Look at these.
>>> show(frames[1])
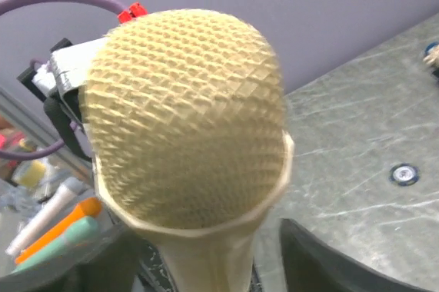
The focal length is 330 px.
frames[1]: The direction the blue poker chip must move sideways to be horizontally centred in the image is left.
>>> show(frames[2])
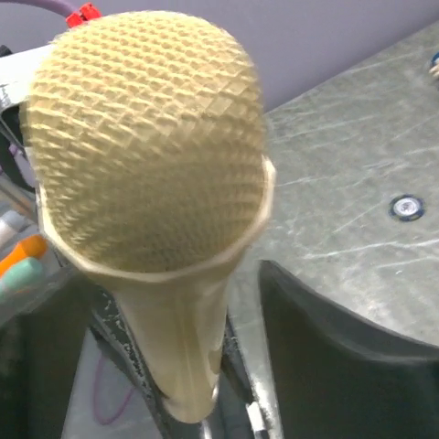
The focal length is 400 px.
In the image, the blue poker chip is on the right.
